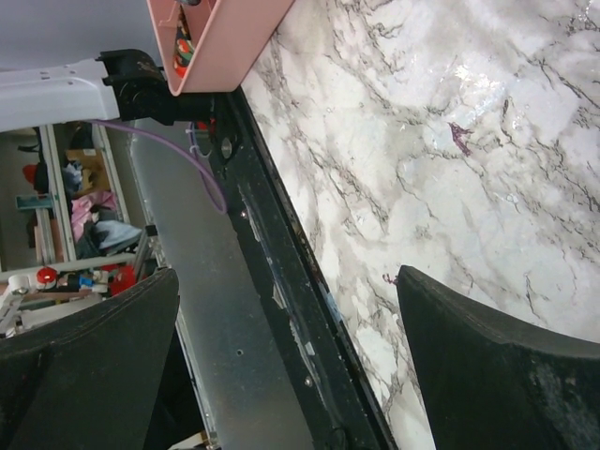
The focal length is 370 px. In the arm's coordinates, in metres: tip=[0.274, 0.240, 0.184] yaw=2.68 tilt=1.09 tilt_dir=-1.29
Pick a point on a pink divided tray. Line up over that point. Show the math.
Pink divided tray: at (230, 30)
Spot straight below the gripper: (490, 229)
Gap right in the image ≈ -0.251 m
Gap up in the image ≈ 0.187 m
Image right, in the arm's axes = (cos(yaw), sin(yaw)) = (cos(2.68), sin(2.68)) = (-0.895, 0.445)
Image up, in the arm's axes = (-sin(yaw), cos(yaw)) = (-0.445, -0.895)
Move = gap right * image right + gap up * image up = -0.251 * (-0.895, 0.445) + 0.187 * (-0.445, -0.895) = (0.141, -0.279) m
Target = tip + move = (0.274, 0.240) + (0.141, -0.279) = (0.415, -0.039) m
Distance to move = sqrt(0.141^2 + (-0.279)^2) = 0.313 m
Lined up before moving (within 0.02 m)? 0.313 >= 0.02, so no
